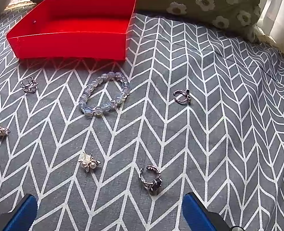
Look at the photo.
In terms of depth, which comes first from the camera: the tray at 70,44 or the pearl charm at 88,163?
the pearl charm
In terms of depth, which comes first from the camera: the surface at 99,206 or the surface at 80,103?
the surface at 99,206
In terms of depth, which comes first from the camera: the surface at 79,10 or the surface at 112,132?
the surface at 112,132
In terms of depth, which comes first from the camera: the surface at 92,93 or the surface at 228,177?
the surface at 228,177
